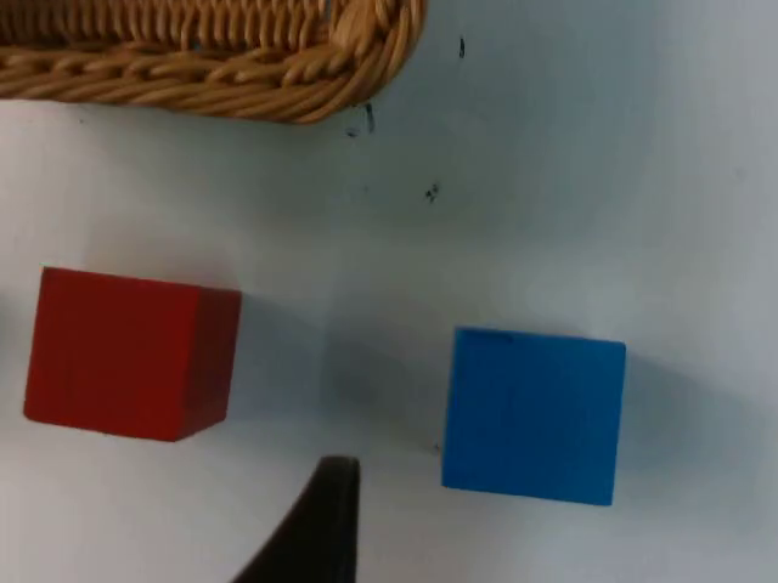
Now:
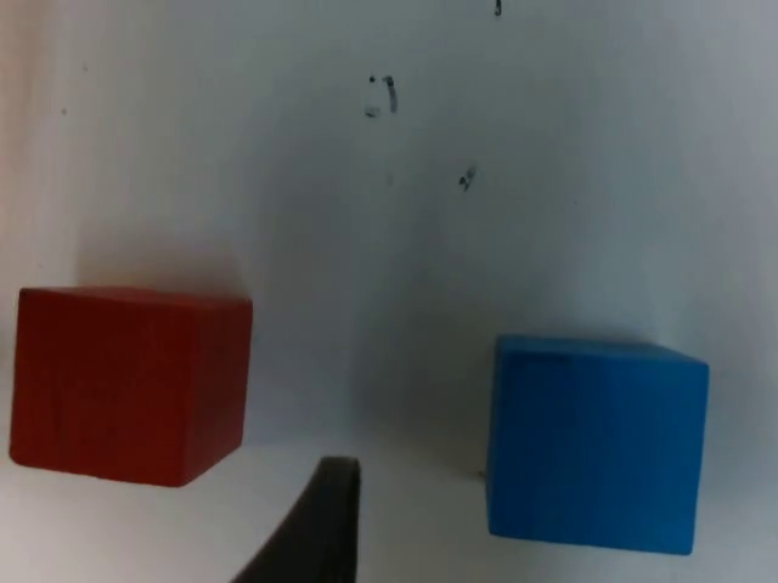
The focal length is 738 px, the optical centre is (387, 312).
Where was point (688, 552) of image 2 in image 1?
[609, 502]
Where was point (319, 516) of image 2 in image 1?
on the gripper
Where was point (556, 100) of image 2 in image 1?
[508, 129]
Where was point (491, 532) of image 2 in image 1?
[445, 485]
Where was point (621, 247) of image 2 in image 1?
[561, 255]
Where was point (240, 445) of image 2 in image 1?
[225, 416]
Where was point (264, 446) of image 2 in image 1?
[246, 422]
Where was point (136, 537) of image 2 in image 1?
[125, 503]
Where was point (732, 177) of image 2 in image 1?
[653, 200]
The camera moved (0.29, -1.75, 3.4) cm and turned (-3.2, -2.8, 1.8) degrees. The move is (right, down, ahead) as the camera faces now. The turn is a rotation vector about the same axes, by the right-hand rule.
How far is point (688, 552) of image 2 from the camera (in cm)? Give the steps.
Match in image 1: (609, 502)
Lens distortion: small
Without the rotation = (609, 502) rotated by (3.2, 2.8, -1.8) degrees = (651, 454)
Shift in y = 454 − 552 = -98 px
Pixels from centre = 454 − 312 = 142 px
Depth = (focal length × move down − pixels from centre × move ahead) / shift = (738 × (-1.75) − 142 × 3.4) / (-98) = (-1291.5 − 482.8) / (-98) = -1774.3 / (-98) = 18.1 cm
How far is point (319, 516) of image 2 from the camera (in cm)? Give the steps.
Match in image 1: it moves with the camera, so can't triangulate
Depth ≈ 9.3 cm
